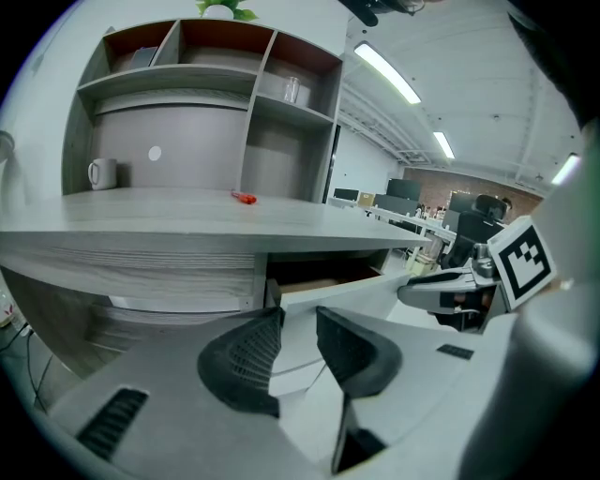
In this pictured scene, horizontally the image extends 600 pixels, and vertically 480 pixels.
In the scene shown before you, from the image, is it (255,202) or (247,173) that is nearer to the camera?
(255,202)

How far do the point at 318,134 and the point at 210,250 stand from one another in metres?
0.537

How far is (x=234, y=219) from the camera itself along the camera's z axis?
0.303ft

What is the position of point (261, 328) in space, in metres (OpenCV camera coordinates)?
(-0.025, 0.056, 0.080)

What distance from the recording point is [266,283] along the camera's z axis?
5.59 inches

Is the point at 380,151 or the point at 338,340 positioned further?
the point at 380,151

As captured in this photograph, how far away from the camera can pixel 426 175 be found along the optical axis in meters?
3.464

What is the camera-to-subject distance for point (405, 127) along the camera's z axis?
7.497 feet

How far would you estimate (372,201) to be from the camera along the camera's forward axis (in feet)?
7.624

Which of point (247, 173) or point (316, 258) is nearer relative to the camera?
point (316, 258)

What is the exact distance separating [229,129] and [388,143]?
4575mm

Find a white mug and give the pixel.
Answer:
[101, 172]

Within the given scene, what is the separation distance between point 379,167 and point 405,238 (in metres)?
4.797

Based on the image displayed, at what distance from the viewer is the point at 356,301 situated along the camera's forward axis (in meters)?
0.129

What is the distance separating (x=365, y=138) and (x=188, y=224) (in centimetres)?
457.4

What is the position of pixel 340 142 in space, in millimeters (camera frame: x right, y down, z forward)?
(1027, -2485, 3056)

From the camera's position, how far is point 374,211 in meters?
2.325

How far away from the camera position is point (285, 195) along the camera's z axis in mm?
515
